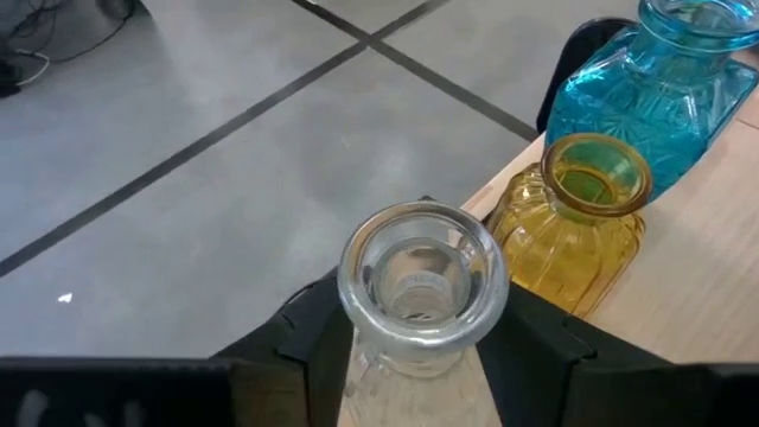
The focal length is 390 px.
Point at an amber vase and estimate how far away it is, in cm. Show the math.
Location: (565, 223)
Edge pixels: (510, 180), (637, 249)
Size in pixels = sqrt((637 - 510)^2 + (249 - 180)^2) = 145 px
Real size: about 5.1 cm
Depth = focal length * real size / size in pixels = 390 * 5.1 / 145 = 13.7 cm
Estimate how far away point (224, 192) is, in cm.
142.7
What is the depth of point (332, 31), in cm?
193.8
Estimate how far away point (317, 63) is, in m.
1.807
